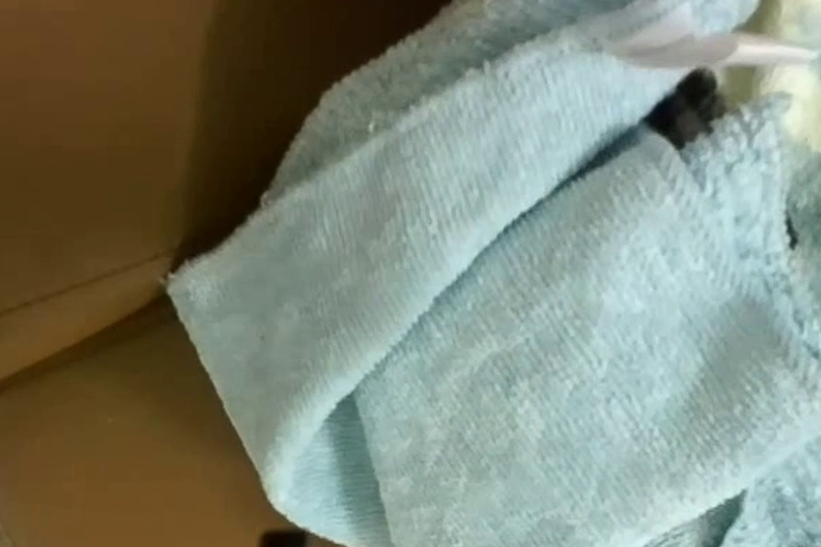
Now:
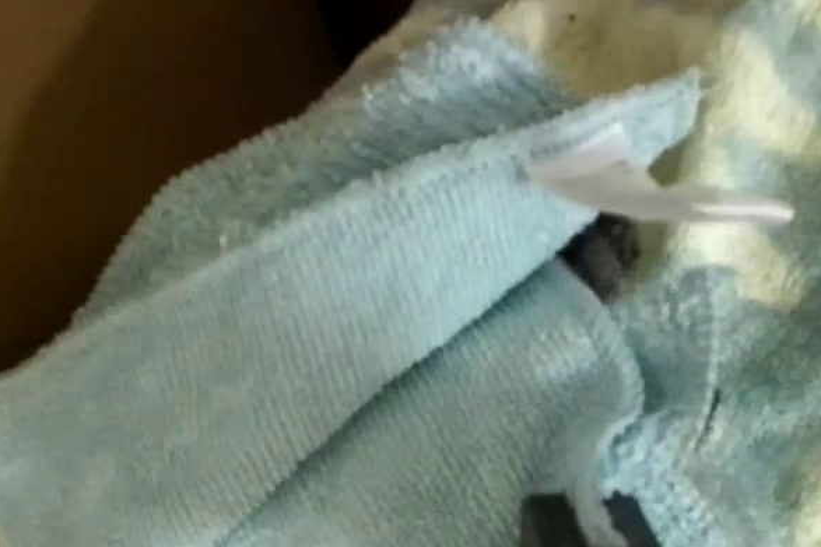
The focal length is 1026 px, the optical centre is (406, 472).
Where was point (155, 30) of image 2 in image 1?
out of view
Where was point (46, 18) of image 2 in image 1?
out of view
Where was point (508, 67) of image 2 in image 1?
out of view
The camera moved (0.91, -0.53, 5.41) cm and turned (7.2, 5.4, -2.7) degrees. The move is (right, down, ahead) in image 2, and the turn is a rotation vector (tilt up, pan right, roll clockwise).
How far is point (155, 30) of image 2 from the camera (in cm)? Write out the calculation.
Match in image 1: out of view, so can't triangulate
Depth ≈ 27.4 cm
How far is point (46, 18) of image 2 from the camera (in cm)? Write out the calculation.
Match in image 1: out of view, so can't triangulate
Depth ≈ 23.7 cm
